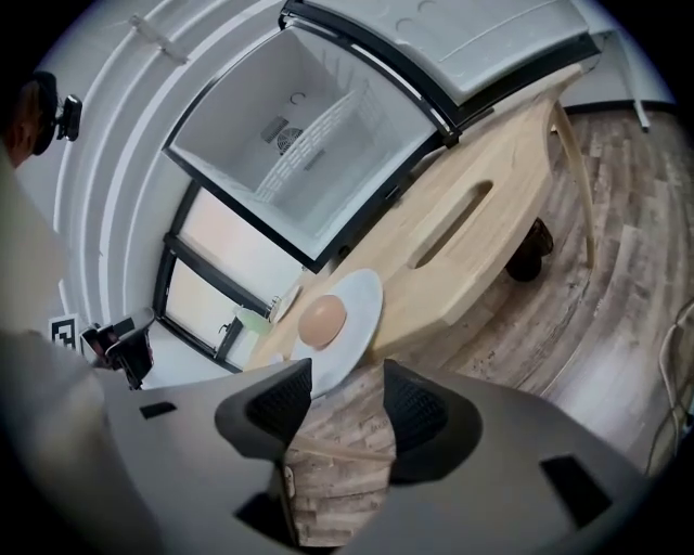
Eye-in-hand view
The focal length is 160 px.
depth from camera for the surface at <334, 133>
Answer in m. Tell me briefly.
Roughly 0.384 meters from the viewpoint.
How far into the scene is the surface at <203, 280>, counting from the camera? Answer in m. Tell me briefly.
That's 1.083 meters.
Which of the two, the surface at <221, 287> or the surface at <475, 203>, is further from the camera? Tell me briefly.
The more distant is the surface at <221, 287>.
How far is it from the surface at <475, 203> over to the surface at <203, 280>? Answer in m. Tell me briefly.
Best guess: 1.608 meters.
